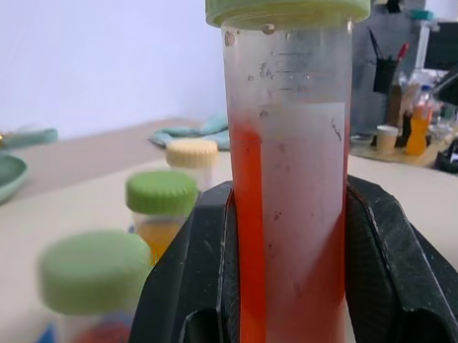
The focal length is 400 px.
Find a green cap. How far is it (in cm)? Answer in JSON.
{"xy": [95, 271], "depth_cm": 12.2}
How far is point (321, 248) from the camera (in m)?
0.080
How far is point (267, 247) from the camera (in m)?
0.081
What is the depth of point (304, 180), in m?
0.077
